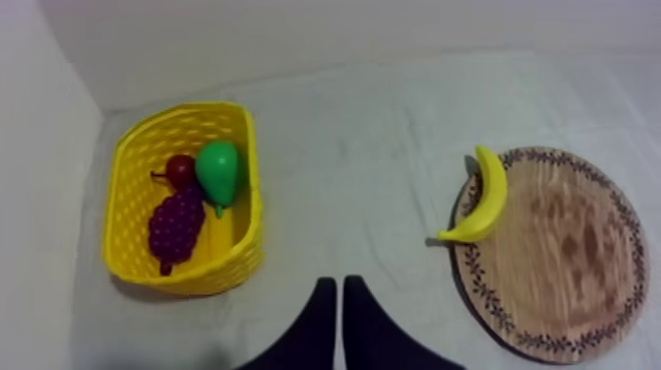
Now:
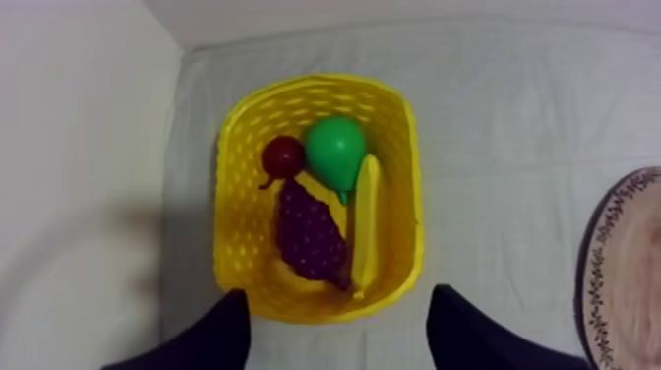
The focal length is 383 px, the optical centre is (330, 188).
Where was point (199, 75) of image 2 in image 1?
[113, 135]
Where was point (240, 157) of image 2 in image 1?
[131, 175]
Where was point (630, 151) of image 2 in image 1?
[489, 138]
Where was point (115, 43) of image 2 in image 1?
[47, 96]
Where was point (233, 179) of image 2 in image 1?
[124, 190]
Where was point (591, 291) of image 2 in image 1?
[467, 262]
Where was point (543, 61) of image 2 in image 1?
[392, 83]
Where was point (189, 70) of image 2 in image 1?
[106, 132]
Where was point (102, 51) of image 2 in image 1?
[37, 99]
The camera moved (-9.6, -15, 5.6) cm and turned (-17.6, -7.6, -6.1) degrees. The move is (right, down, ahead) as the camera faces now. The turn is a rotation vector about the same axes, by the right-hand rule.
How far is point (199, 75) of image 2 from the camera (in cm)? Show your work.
Match in image 1: (113, 135)
Lens distortion: too large to triangulate
Depth ≈ 54.3 cm
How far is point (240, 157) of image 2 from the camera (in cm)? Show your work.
Match in image 1: (131, 175)
Lens distortion: too large to triangulate
Depth ≈ 39.9 cm
